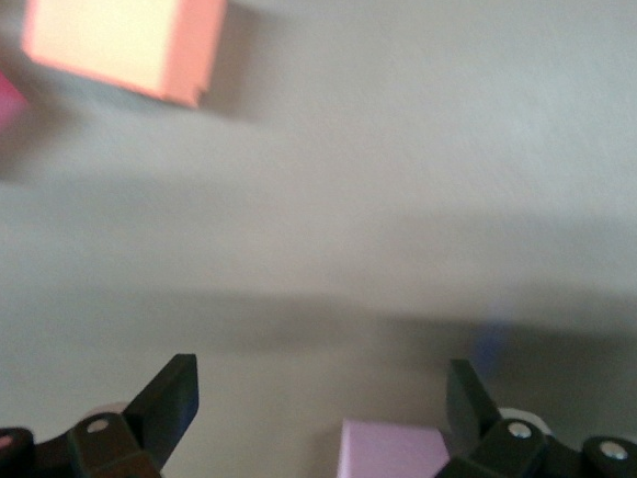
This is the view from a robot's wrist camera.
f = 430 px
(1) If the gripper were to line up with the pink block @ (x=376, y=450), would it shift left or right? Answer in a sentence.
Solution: Compared with the jaws, the pink block @ (x=376, y=450) is off to the right.
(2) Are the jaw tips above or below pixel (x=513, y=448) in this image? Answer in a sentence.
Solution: The jaw tips appear above pixel (x=513, y=448) in the image.
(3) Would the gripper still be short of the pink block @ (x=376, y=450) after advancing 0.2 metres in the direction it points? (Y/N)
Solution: N.
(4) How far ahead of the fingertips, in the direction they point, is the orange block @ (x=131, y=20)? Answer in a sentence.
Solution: The gripper's remaining advance to be level with the orange block @ (x=131, y=20) is 2.6 centimetres.
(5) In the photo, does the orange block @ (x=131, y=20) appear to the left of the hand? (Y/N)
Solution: Y.
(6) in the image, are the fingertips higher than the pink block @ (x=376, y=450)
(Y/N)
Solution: Y.
